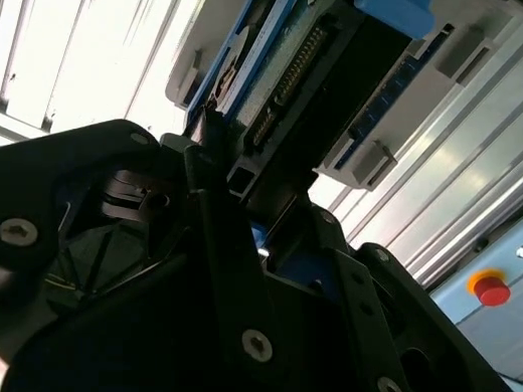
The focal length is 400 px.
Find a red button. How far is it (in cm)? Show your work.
Pixel: (491, 289)
Endpoints: (485, 277), (499, 305)
Size in the image = √((499 − 485)² + (305 − 277)²) = 31 px
Physical size ≈ 2.9 cm
Distance from the camera = focal length × physical size ÷ size in the image = 400 × 2.9 ÷ 31 = 37.4 cm
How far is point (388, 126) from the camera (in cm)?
34.4
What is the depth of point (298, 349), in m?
0.076
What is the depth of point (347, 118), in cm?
11.1
